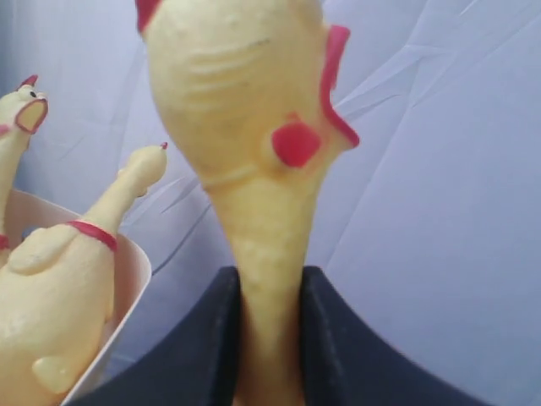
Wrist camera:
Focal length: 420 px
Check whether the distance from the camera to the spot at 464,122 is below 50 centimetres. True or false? true
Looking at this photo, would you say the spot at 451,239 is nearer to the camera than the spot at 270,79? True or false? false
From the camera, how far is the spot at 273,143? 9.7 centimetres
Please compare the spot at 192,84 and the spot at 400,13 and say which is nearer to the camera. the spot at 192,84
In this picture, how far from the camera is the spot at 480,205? 41.3 centimetres
